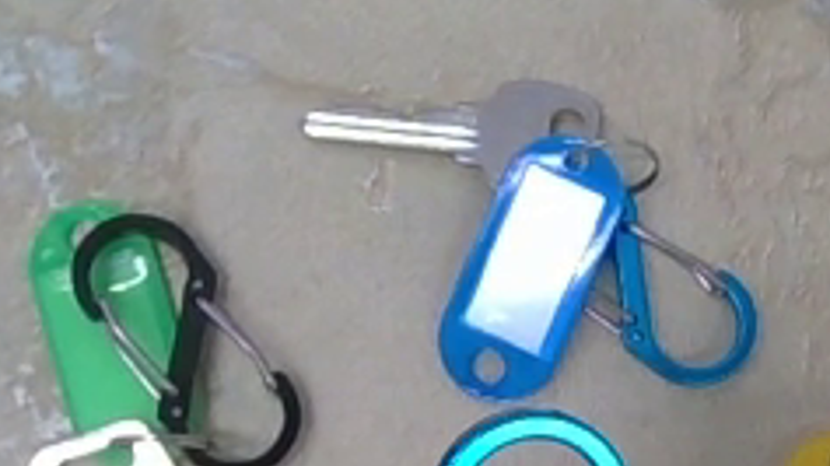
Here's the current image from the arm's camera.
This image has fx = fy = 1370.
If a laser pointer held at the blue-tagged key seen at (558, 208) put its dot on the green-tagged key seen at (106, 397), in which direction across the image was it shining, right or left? left
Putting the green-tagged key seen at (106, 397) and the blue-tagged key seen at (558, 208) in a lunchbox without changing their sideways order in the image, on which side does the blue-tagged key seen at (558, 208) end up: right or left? right
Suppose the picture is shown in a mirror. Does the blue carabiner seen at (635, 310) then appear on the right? no
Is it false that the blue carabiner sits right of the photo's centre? no
